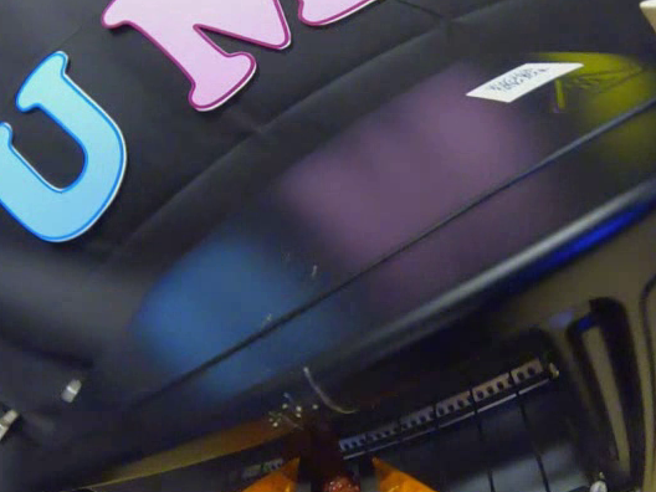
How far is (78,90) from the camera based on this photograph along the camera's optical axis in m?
0.51

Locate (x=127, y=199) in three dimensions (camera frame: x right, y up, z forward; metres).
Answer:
(-0.319, 0.094, 0.595)

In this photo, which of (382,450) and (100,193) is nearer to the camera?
(382,450)

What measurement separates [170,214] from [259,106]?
0.767 feet

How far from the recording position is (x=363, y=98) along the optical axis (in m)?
0.53

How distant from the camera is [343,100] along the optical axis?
1.743 ft

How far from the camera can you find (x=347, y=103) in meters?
0.53

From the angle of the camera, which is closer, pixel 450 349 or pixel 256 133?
pixel 450 349

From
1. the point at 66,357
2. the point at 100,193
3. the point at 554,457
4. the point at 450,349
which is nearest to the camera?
the point at 450,349

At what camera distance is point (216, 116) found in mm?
545

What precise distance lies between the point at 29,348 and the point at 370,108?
0.84 meters

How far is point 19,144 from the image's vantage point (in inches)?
21.21

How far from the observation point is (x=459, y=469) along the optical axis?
195 millimetres

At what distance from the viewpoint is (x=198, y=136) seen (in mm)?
557

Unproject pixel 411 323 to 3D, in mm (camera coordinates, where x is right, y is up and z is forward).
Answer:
(14, -14, 64)

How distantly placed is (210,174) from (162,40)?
256 mm

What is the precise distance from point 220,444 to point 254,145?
533mm
